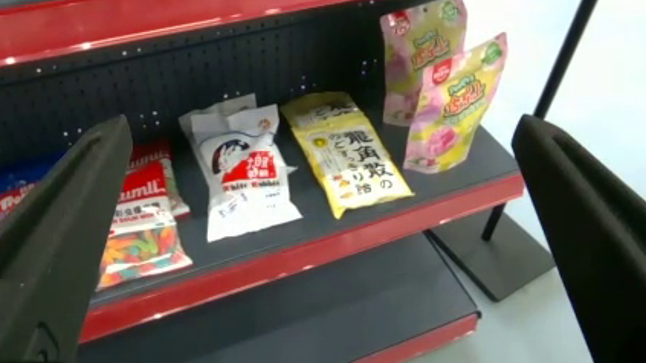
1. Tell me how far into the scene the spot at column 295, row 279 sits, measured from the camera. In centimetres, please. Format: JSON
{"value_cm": 120.0}
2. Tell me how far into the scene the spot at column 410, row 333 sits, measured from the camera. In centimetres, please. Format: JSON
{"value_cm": 115.4}
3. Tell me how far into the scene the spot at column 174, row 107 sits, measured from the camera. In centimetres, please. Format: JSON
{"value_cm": 84.4}
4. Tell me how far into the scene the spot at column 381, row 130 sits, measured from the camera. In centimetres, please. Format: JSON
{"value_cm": 92.3}
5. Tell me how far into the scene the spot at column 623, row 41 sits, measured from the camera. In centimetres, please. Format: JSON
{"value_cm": 230.0}
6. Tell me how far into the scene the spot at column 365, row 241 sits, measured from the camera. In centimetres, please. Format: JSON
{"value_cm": 79.5}
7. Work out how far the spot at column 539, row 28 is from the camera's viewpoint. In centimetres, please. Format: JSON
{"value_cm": 223.9}
